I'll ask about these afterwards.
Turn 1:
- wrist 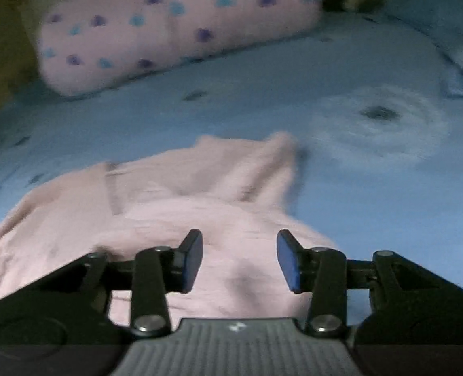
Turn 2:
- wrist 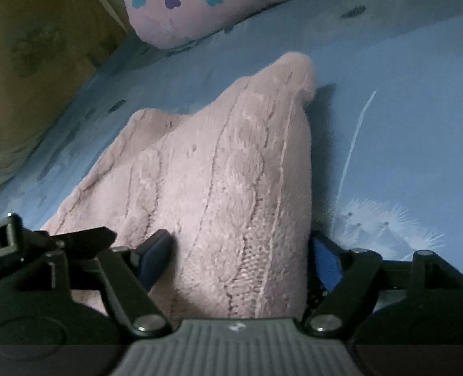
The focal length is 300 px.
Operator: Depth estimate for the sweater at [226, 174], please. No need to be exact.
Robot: About 6in from the camera.
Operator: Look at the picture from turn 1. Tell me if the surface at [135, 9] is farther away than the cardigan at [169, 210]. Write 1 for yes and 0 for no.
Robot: 1
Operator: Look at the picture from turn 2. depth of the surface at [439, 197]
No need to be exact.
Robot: It's about 5in away.
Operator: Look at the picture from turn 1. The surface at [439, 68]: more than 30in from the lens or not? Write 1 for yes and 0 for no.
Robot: 0
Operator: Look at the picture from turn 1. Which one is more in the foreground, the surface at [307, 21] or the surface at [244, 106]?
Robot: The nearer one is the surface at [244, 106].
